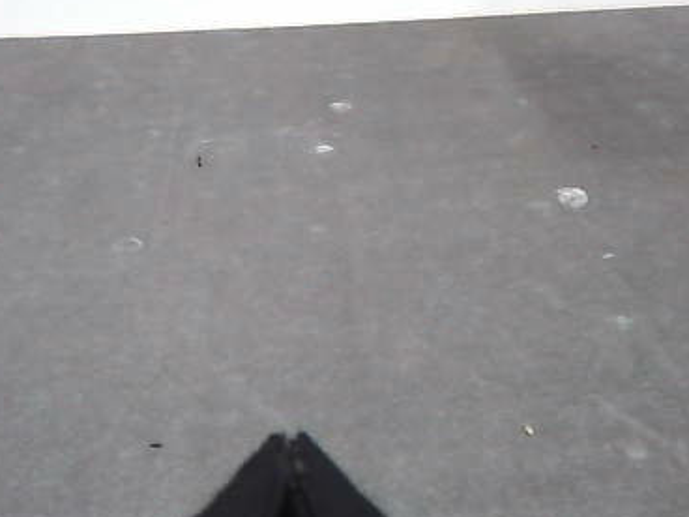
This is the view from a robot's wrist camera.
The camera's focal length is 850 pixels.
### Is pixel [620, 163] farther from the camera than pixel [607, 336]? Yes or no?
yes

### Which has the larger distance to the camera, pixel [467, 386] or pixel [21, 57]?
pixel [21, 57]

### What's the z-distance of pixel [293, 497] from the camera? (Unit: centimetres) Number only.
10.7

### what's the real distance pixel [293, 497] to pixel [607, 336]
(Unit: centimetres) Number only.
27.2

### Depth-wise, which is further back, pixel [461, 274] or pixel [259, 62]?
pixel [259, 62]

